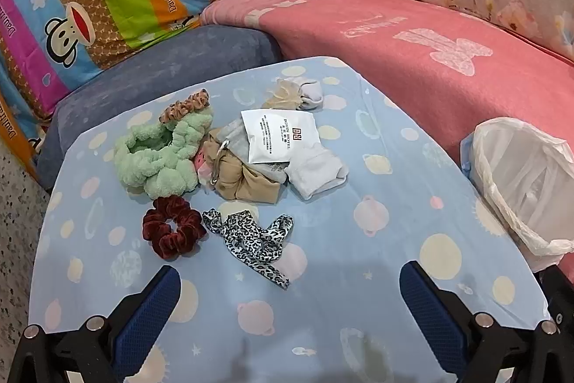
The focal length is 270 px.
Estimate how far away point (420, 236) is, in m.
0.27
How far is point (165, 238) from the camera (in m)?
0.27
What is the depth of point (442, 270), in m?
0.24
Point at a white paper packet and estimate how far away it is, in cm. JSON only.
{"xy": [278, 134], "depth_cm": 31.8}
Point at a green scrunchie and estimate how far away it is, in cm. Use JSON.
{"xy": [152, 157], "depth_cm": 30.0}
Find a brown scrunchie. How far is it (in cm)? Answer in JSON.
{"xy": [167, 242], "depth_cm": 27.1}
